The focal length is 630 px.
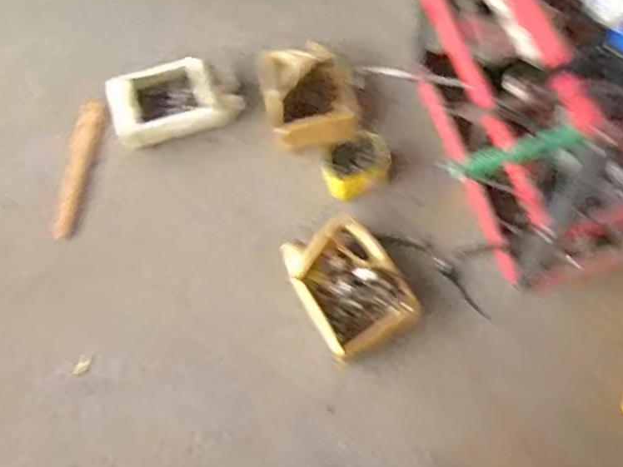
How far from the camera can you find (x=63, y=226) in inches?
59.55

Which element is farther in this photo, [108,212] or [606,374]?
[108,212]

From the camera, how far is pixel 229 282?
1535 millimetres

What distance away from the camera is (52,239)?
151.1 centimetres

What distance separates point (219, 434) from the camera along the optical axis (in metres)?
1.38

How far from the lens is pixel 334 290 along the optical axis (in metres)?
1.40

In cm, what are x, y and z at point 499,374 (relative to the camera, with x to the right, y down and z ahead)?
(40.2, 29.9, 134.9)

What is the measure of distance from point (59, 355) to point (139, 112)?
0.59m

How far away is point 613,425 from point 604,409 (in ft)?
0.11

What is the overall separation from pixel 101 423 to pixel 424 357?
0.68 meters

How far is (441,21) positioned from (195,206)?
2.401 feet

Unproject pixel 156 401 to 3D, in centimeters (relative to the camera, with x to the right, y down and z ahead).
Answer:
(-32.0, 35.0, 143.2)

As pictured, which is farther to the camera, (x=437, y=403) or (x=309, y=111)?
(x=309, y=111)

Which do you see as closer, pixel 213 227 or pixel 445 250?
pixel 445 250

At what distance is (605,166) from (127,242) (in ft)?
3.51

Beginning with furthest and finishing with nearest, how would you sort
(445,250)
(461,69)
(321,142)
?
1. (321,142)
2. (445,250)
3. (461,69)

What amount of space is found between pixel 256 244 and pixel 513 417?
2.296ft

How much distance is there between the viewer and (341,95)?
5.378 ft

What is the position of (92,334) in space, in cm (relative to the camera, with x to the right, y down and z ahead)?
(-47.3, 21.4, 148.4)

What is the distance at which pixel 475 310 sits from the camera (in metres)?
1.36

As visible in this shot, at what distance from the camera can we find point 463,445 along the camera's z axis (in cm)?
133.7

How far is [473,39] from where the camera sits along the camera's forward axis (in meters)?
1.20

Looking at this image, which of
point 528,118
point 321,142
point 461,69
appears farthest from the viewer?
point 321,142
